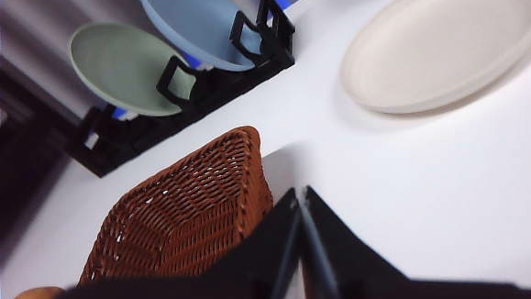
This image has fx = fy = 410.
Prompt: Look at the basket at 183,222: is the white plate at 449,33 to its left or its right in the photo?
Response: Right.

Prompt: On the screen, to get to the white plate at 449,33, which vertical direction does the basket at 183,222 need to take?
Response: Up.

